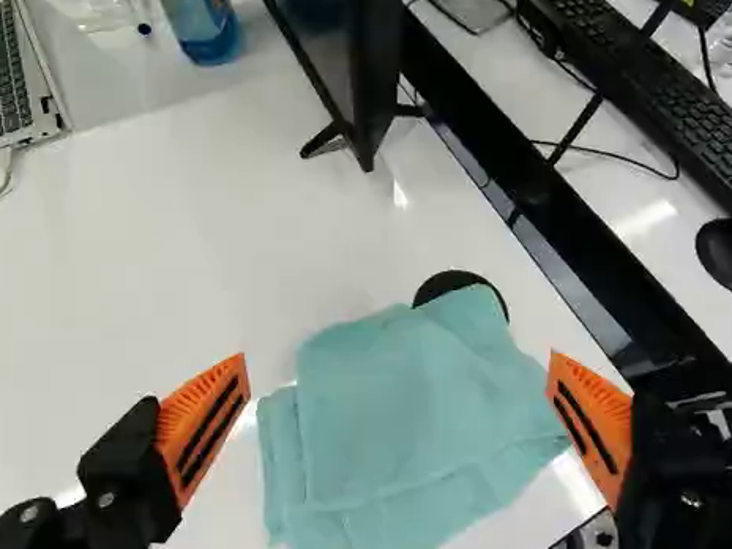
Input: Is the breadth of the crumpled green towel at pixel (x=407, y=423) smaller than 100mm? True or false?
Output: False
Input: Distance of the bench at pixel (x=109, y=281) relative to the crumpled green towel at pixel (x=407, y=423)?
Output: 307mm
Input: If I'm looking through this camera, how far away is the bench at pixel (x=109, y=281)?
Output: 355mm
